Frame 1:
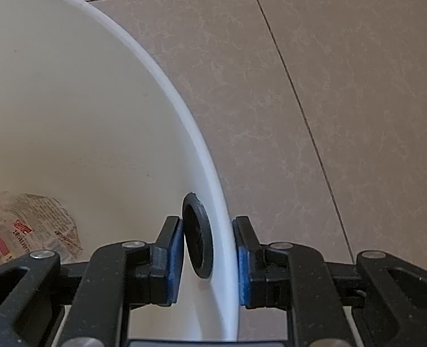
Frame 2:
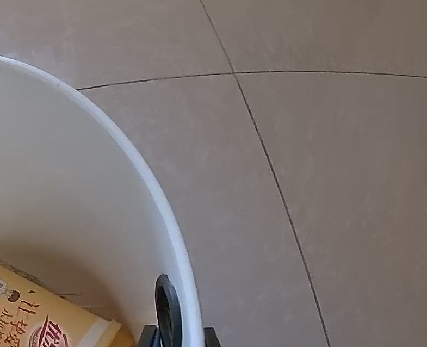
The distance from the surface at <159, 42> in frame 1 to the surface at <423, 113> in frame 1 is 13 inches.
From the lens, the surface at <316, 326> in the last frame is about 15 inches away.
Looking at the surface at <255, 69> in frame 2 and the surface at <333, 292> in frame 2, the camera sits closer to the surface at <333, 292> in frame 2.
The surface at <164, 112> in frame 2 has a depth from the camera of 18 inches.
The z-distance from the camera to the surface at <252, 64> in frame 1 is 18 inches.
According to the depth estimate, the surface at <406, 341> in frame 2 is 15 inches from the camera.
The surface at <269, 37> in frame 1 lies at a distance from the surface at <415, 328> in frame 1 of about 18 inches.
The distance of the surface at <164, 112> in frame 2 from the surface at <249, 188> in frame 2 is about 5 inches.
